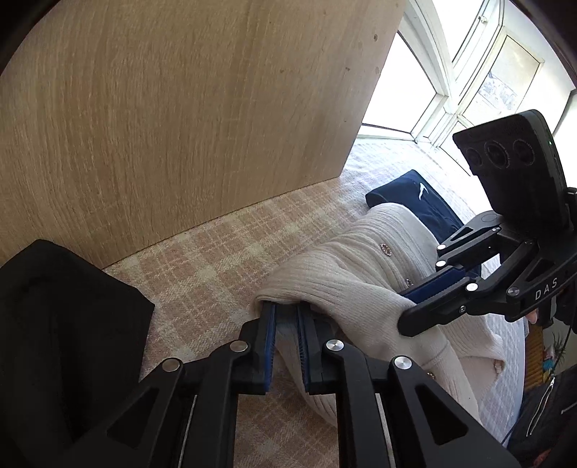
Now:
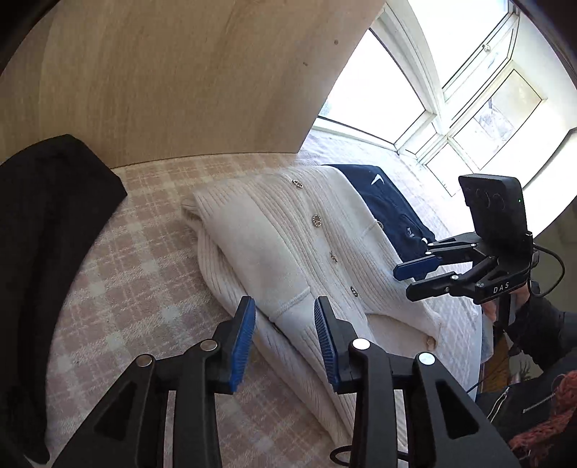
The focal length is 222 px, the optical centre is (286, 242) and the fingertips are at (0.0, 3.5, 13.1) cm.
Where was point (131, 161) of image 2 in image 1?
[144, 245]
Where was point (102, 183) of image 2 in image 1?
[117, 302]
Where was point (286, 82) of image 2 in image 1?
[329, 95]
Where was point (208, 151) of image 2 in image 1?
[243, 204]
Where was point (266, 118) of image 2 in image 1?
[308, 148]
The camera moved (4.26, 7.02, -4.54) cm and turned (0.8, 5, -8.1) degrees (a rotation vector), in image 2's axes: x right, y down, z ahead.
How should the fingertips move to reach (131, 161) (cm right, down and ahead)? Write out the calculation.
Match in image 1: (144, 245)
Lens distortion: too large to triangulate
Depth by eye ≈ 17.4 cm
Right of the camera ≈ -15.7 cm
Down from the camera ≈ -8.2 cm
From the fingertips = (right, down, depth) - fingertips = (-15.7, -8.2, 17.4) - (0.0, 3.5, 13.1) = (-15.7, -11.7, 4.3) cm
Between the fingers? no
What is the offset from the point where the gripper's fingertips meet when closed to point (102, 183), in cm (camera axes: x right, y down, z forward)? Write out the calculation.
Match in image 1: (117, 302)
Lens distortion: too large to triangulate
Depth by eye ≈ 12.8 cm
Right of the camera ≈ -14.8 cm
Down from the camera ≈ -4.7 cm
From the fingertips = (right, down, depth) - fingertips = (-14.8, -4.7, 12.8) - (0.0, 3.5, 13.1) = (-14.8, -8.2, -0.3) cm
Between the fingers? no
